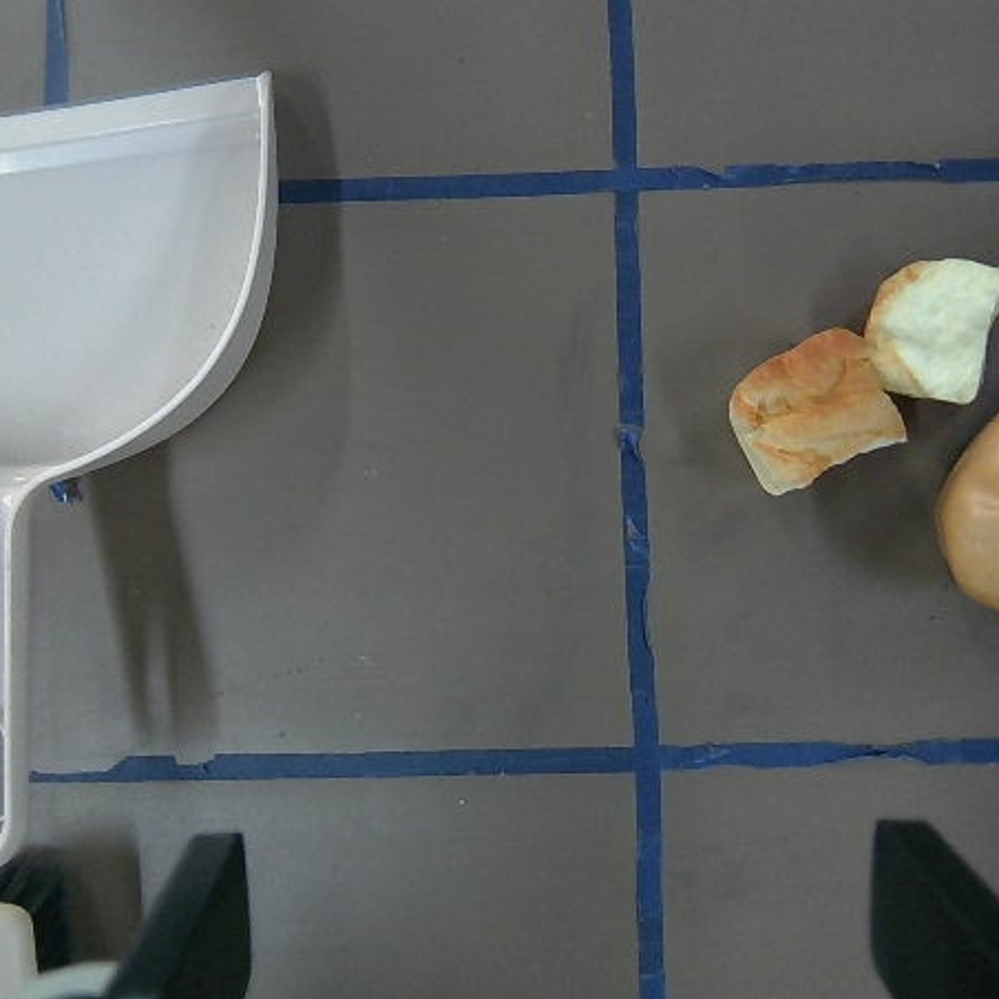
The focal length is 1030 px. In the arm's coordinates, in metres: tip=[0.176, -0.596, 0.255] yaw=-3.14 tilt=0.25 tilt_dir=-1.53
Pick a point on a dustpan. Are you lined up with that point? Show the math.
Dustpan: at (16, 297)
Going straight down, the gripper lands at: (519, 718)
Error right in the picture ≈ -0.205 m
Error up in the picture ≈ 0.174 m
Picture right, in the arm's axes = (cos(yaw), sin(yaw)) = (cos(-3.14), sin(-3.14)) = (-1.000, -0.002)
Picture up, in the arm's axes = (-sin(yaw), cos(yaw)) = (0.002, -1.000)
Move = error right * picture right + error up * picture up = -0.205 * (-1.000, -0.002) + 0.174 * (0.002, -1.000) = (0.205, -0.174) m
Goal = tip + move = (0.176, -0.596) + (0.205, -0.174) = (0.381, -0.770) m
Length of the move = sqrt(0.205^2 + (-0.174)^2) = 0.269 m
Lined up (within 0.02 m)? 0.269 >= 0.02, so no
